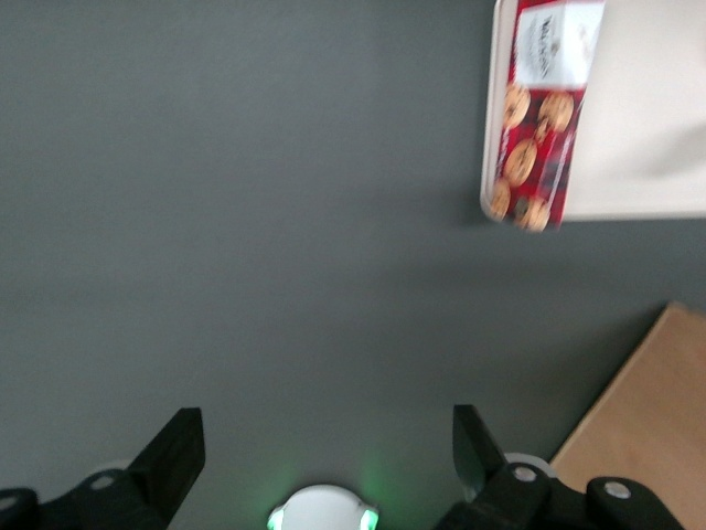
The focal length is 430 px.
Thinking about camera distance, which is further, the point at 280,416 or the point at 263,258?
the point at 280,416

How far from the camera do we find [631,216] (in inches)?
21.26

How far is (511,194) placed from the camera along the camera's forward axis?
0.498m

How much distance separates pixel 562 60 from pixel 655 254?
11.86 inches

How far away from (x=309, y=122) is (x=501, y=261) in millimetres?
301

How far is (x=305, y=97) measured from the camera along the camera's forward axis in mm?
494

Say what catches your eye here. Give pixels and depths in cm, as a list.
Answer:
- red cookie box (541, 134): 45.5 cm
- tray (651, 145): 50.8 cm

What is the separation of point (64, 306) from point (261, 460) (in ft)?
1.248

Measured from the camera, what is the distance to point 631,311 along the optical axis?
0.588 meters

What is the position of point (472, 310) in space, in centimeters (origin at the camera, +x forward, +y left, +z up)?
(59.1, -16.1, -5.5)

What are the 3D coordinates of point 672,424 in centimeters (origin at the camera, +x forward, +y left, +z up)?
(49.6, -36.9, -17.9)

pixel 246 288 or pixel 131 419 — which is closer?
pixel 246 288

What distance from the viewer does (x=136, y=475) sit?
0.111 m

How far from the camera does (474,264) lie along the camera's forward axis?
0.566m

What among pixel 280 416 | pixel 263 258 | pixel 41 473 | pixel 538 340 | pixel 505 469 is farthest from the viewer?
pixel 41 473

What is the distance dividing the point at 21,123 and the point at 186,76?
0.211m

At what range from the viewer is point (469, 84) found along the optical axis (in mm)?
487

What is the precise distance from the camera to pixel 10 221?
0.552 meters
